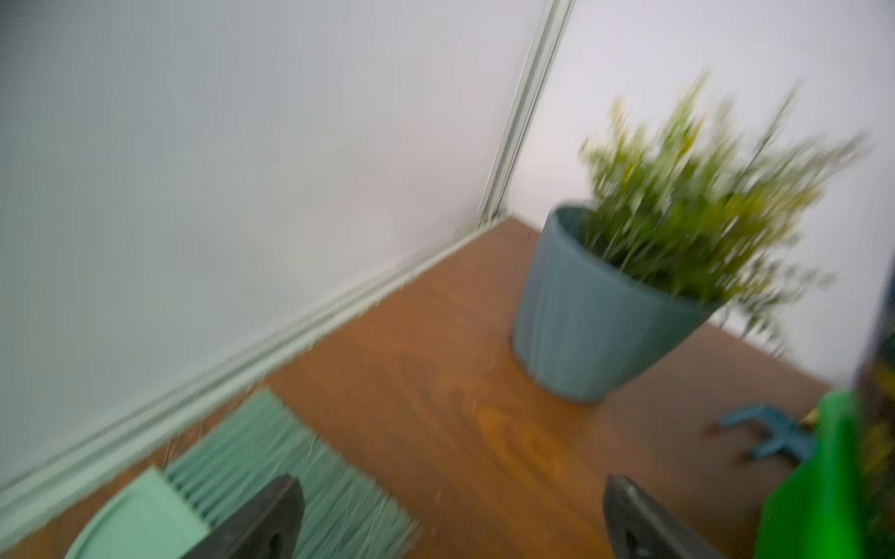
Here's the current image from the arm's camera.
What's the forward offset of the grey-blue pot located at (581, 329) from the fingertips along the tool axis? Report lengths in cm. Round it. About 13 centimetres.
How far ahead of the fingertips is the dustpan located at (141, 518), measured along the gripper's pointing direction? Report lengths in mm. About 23 millimetres.
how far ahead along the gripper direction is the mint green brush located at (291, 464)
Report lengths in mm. About 56 millimetres.
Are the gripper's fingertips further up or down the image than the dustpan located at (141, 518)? Up.
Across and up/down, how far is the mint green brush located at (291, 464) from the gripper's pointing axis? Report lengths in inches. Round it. 3 inches to the left, 3 inches down.
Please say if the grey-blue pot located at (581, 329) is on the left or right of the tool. Right.
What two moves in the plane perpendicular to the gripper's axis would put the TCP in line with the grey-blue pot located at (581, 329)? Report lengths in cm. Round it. 10 centimetres to the right, 3 centimetres down.
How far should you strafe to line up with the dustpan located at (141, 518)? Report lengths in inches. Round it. 6 inches to the left.
